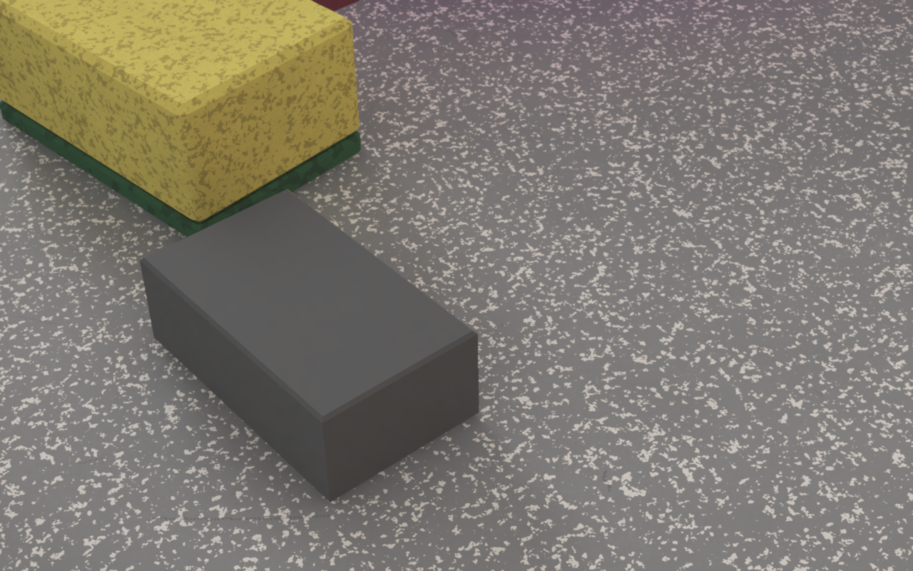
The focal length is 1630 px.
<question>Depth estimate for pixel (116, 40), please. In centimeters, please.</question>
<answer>It's roughly 40 cm from the lens.</answer>
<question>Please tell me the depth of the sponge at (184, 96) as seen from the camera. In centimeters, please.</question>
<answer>Somewhere near 38 cm.</answer>
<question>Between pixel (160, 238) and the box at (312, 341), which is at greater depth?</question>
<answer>I think pixel (160, 238).</answer>
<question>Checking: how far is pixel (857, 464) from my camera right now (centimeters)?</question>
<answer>The camera is 34 cm from pixel (857, 464).</answer>
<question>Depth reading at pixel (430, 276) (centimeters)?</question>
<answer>Close to 39 cm.</answer>
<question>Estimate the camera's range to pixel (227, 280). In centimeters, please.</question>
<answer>The camera is 35 cm from pixel (227, 280).</answer>
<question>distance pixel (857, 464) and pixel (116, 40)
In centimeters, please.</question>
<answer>Just about 20 cm.</answer>
